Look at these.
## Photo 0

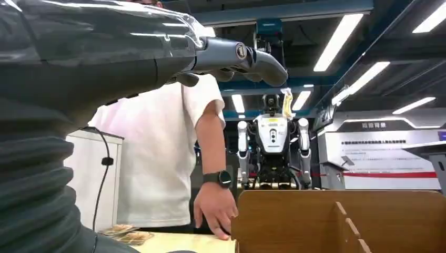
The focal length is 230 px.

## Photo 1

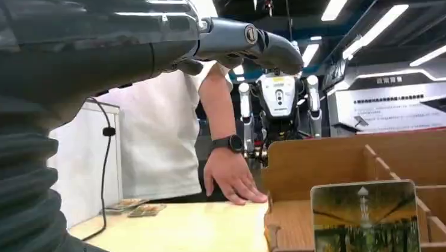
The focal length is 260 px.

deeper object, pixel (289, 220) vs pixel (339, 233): pixel (289, 220)
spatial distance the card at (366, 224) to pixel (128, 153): 66.4 centimetres
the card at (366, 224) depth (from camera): 13.6 centimetres
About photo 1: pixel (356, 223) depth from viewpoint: 13.7 centimetres
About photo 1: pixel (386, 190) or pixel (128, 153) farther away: pixel (128, 153)
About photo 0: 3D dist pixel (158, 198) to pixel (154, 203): 2.0 centimetres
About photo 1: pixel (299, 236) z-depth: 20.9 centimetres
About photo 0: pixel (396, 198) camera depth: 21.2 centimetres
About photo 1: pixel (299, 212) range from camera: 24.1 centimetres
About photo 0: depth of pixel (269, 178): 218.0 centimetres
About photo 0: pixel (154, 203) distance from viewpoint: 67.5 centimetres
